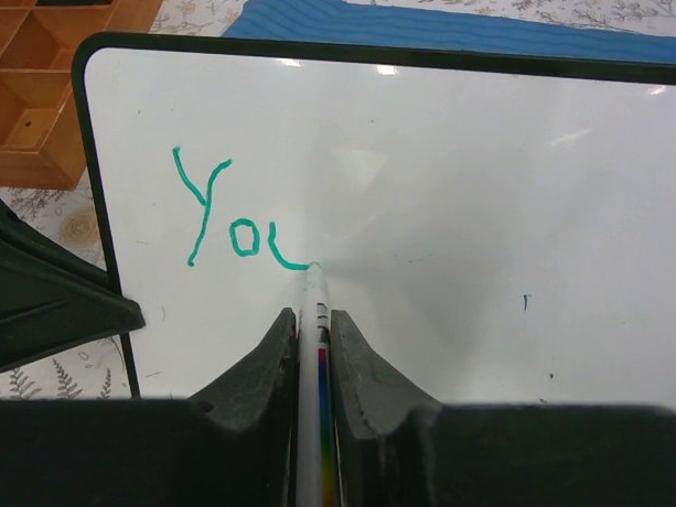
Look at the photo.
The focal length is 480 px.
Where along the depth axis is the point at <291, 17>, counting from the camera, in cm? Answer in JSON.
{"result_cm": 44.1}

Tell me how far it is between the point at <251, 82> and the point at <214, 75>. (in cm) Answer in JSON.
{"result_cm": 1.5}

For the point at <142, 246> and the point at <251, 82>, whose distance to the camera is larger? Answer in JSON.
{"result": "point at <142, 246>"}

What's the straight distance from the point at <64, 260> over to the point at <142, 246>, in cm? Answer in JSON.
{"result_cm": 4.7}

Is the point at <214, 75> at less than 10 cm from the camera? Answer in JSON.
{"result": false}

